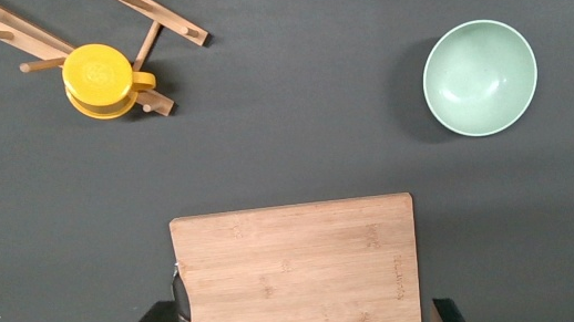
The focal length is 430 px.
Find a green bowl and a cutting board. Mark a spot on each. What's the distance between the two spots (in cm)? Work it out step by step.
Green bowl: pixel (481, 78), depth ~ 54.4 cm
Cutting board: pixel (296, 280), depth ~ 59.9 cm
Difference in the image plane ~ 36.3 cm
Depth difference = 59.9 - 54.4 = 5.5 cm
Distance = sqrt(difference in the image plane**2 + depth difference**2) = sqrt(36.3**2 + 5.5**2) = 36.7 cm
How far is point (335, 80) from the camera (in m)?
0.555
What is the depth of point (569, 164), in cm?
58.0
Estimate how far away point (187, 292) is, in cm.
60.3
